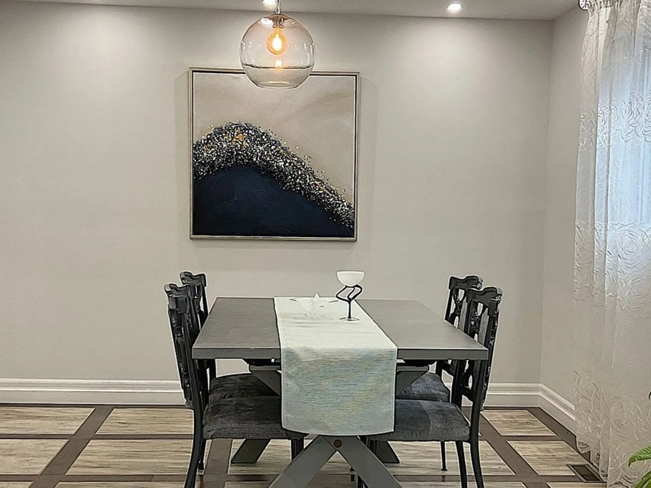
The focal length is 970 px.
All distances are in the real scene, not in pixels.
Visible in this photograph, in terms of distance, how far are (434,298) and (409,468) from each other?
64.6 inches

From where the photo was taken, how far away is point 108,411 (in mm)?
5774

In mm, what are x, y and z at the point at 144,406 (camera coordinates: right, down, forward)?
(-1107, 997, 5911)

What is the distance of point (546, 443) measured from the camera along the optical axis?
5150 mm

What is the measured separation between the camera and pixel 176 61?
19.2 ft

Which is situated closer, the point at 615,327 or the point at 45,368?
the point at 615,327

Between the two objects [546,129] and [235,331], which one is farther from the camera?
[546,129]

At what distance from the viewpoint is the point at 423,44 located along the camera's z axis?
5953mm

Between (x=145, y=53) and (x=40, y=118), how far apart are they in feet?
2.42

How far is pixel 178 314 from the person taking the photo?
356 cm

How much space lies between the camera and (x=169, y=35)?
5.84 m

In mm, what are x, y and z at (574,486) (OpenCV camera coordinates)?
(1141, 1112, 4381)

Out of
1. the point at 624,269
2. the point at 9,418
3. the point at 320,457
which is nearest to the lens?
the point at 320,457

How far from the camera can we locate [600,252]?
4697 mm

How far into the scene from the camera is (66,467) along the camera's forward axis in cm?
456

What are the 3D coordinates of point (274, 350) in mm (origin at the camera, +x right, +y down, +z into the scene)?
(-179, 375, 3403)

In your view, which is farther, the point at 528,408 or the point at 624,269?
the point at 528,408

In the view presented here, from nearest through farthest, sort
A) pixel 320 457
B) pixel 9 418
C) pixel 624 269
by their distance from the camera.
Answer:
pixel 320 457, pixel 624 269, pixel 9 418

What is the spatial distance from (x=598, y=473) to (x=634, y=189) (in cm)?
137

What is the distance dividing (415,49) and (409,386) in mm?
2691

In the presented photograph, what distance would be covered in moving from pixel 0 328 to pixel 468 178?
119 inches

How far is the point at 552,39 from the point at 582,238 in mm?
1562

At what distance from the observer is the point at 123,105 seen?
5.84 metres
